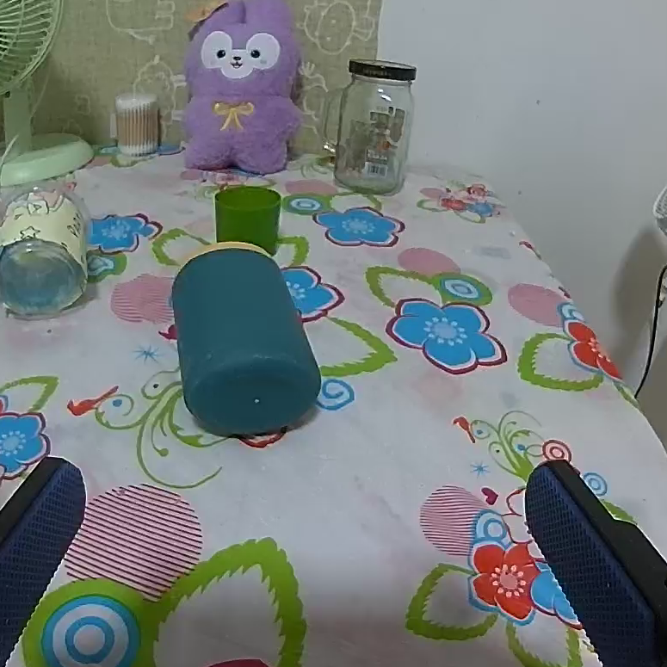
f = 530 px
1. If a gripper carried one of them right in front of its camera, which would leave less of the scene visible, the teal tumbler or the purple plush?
the purple plush
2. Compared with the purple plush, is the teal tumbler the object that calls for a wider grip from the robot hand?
no
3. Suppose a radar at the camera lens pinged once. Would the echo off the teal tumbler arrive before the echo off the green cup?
yes
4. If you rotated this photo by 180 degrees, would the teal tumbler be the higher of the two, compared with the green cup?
yes
